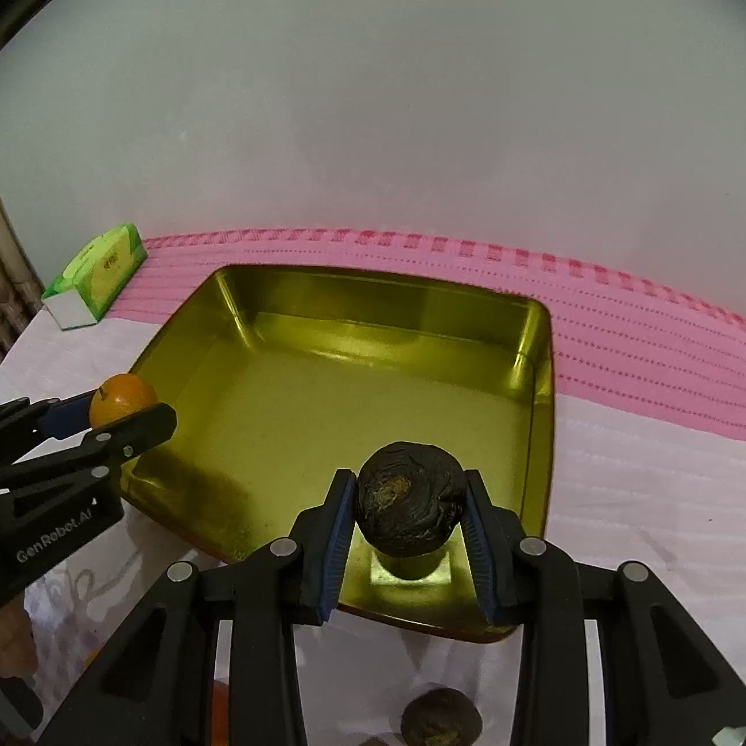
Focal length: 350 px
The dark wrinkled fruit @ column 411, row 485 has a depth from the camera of 9.8 cm.
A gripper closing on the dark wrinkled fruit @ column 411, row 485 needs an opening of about 3.1 cm.
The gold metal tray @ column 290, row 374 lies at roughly 22.4 cm from the camera.
